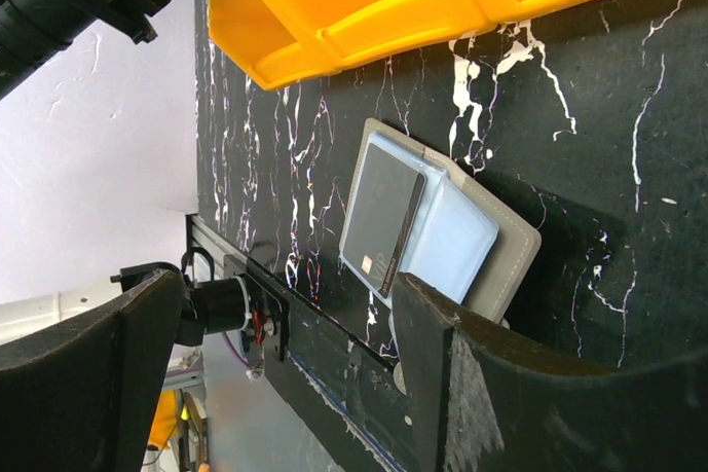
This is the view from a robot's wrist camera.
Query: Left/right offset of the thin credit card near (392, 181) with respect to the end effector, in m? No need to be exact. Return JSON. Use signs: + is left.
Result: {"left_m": -0.06}
